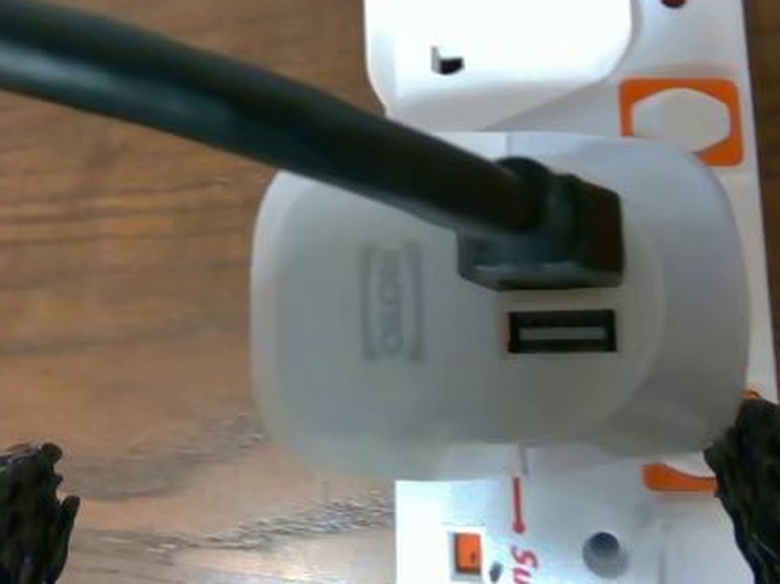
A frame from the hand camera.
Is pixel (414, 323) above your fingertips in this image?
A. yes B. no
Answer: A
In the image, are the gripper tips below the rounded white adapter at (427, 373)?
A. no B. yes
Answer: B
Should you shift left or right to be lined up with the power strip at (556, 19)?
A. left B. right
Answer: B
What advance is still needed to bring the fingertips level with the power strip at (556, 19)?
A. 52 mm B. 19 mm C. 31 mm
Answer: A
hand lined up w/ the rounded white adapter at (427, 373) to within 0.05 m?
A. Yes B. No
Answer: A
